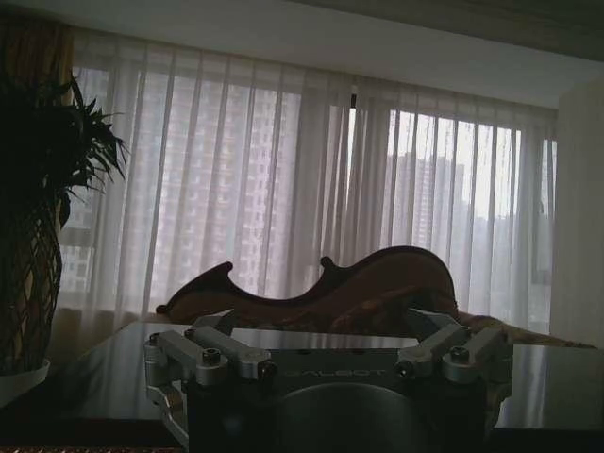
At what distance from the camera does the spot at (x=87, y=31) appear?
237.1 centimetres.
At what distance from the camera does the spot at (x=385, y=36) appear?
201.2 centimetres.
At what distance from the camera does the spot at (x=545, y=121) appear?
300.2 centimetres.
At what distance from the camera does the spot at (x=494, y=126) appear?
292.5 centimetres.
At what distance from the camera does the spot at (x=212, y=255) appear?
251.1 centimetres.
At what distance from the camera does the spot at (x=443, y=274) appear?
211.1 centimetres.
